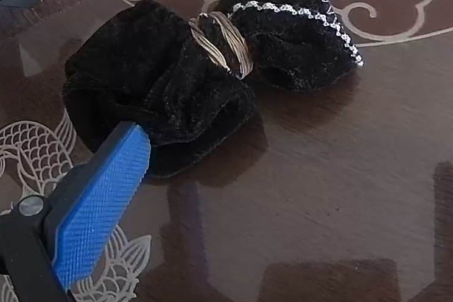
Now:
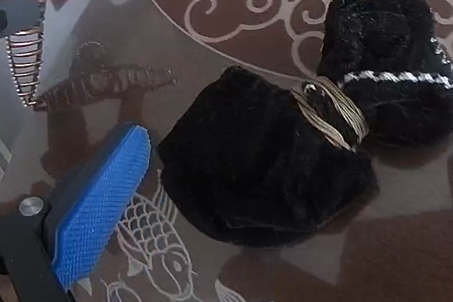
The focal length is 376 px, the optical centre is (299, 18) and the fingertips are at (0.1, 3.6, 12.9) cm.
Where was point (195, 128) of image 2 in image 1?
[99, 44]
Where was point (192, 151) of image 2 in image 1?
[93, 64]
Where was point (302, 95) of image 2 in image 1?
[195, 22]
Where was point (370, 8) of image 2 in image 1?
out of view
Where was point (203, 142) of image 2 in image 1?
[104, 56]
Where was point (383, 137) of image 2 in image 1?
[265, 70]
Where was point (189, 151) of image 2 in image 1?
[90, 64]
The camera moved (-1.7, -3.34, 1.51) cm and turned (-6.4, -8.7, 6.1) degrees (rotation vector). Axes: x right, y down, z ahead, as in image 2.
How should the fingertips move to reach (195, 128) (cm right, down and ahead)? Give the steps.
In image 1: (99, 44)
Lens distortion: large, but it mostly cancels out here
Corrected for the turn = (99, 44) rotated by (6.4, 8.7, -6.1) degrees = (169, 18)
Disparity in y = 18 - 128 = -110 px
Pixels from centre = 18 - 18 = 0 px
Depth = (focal length * move down - pixels from centre * move ahead) / disparity = (376 * (-3.34) - 0 * 1.51) / (-110) = (-1255.84 - 0) / (-110) = -1255.84 / (-110) = 11.4 cm
Right of the camera ~ -3.4 cm
Down from the camera ~ 3.5 cm
Offset = (right, down, depth) - fingertips = (-3.4, 3.5, 11.4) - (0.1, 3.6, 12.9) = (-3.5, -0.1, -1.5) cm
Would closing now pinch that exact spot? maybe
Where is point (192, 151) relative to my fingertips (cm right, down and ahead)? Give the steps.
In image 1: (93, 64)
Lens distortion: large, but it mostly cancels out here
Corrected for the turn = (93, 64) rotated by (6.4, 8.7, -6.1) degrees = (167, 37)
Disparity in y = 37 - 151 = -114 px
Pixels from centre = 37 - 18 = 19 px
Depth = (focal length * move down - pixels from centre * move ahead) / disparity = (376 * (-3.34) - 19 * 1.51) / (-114) = (-1255.84 - 28.69) / (-114) = -1284.53 / (-114) = 11.3 cm
Right of the camera ~ -3.5 cm
Down from the camera ~ 4.3 cm
Offset = (right, down, depth) - fingertips = (-3.5, 4.3, 11.3) - (0.1, 3.6, 12.9) = (-3.6, 0.7, -1.6) cm
Would closing now pinch that exact spot? maybe
